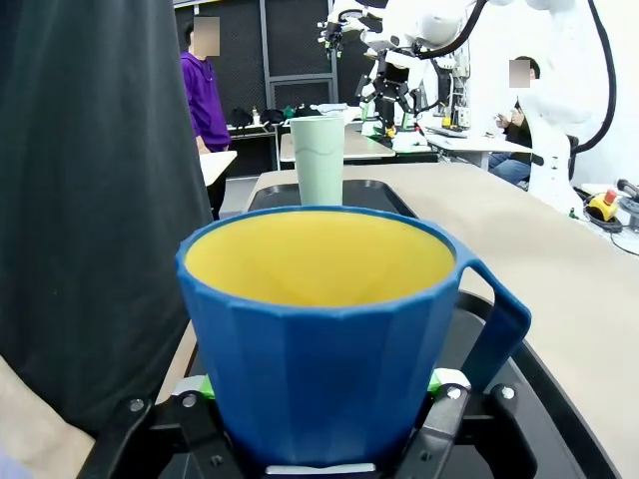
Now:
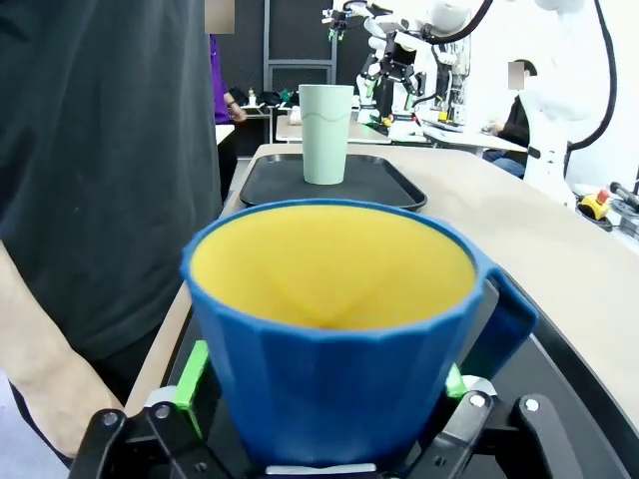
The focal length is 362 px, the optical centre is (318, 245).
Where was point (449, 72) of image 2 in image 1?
[450, 75]
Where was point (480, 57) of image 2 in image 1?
[481, 57]
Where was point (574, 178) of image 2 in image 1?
[583, 176]
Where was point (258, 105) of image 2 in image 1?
[262, 123]
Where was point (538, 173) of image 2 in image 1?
[542, 180]
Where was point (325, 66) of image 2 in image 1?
[327, 79]
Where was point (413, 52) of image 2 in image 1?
[406, 69]
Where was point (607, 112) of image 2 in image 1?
[608, 112]
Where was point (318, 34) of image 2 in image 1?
[316, 47]
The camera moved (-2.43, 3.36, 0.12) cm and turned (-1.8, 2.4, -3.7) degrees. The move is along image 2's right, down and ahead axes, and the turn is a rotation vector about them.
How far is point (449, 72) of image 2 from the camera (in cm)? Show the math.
In image 1: (450, 75)
Lens distortion: too large to triangulate
Estimated depth ≈ 447.4 cm
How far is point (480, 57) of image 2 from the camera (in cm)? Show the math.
In image 1: (481, 57)
Lens distortion: too large to triangulate
Estimated depth ≈ 397.3 cm
